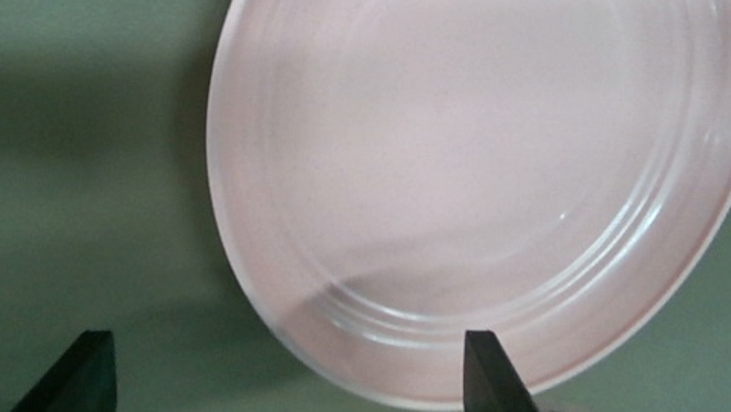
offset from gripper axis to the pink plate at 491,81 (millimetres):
right 65, up 72
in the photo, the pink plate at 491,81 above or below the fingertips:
above
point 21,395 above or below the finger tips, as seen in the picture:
below
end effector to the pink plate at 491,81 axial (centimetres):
3.8
